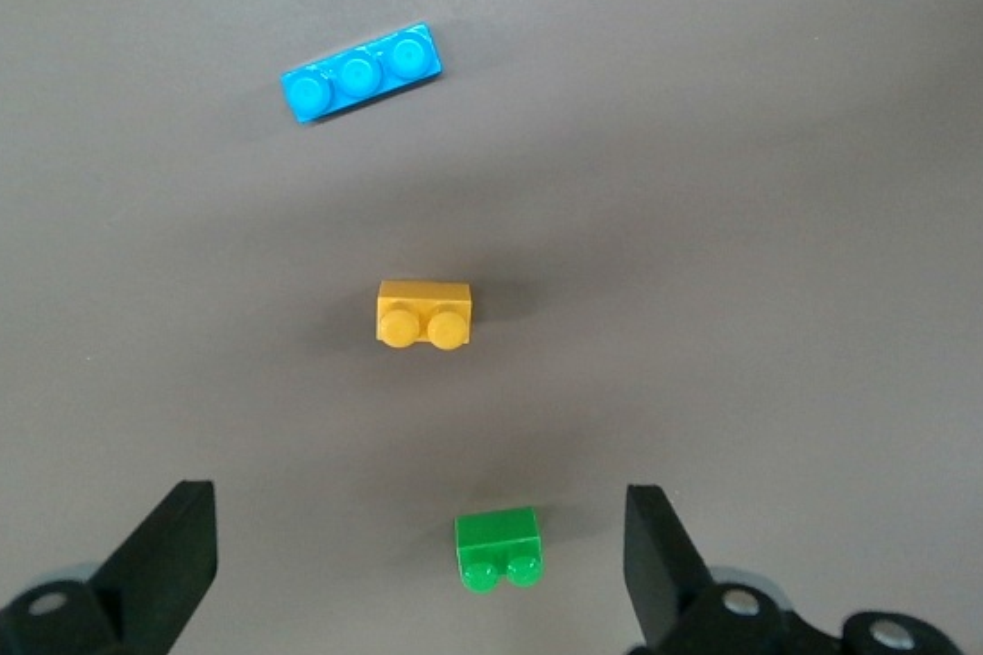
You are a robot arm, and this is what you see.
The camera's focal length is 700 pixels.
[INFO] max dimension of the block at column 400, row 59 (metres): 0.093
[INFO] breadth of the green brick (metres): 0.062
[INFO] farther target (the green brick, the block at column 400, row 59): green brick
